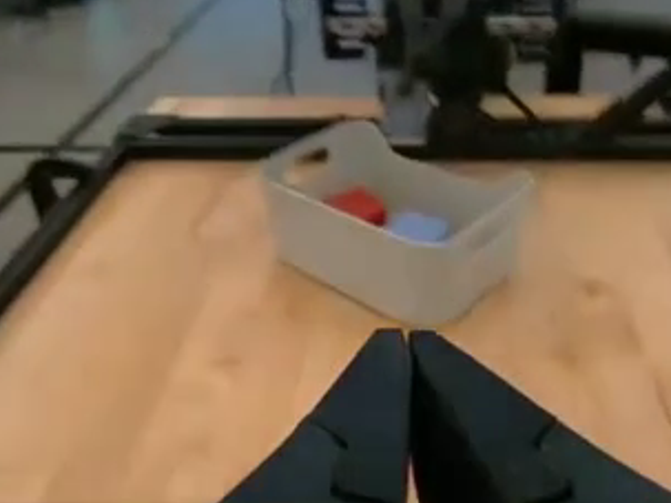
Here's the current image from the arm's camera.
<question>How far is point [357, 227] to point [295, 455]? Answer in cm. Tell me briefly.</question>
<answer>~45.1 centimetres</answer>
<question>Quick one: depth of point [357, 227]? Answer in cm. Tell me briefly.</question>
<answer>Its depth is about 51.7 centimetres.</answer>
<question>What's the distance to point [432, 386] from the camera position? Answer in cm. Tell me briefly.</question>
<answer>Around 8.6 centimetres.</answer>
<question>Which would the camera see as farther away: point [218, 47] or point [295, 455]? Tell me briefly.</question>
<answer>Point [218, 47] is farther.</answer>
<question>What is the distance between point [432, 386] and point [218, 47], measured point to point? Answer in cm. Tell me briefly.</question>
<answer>Straight line: 388.4 centimetres.</answer>
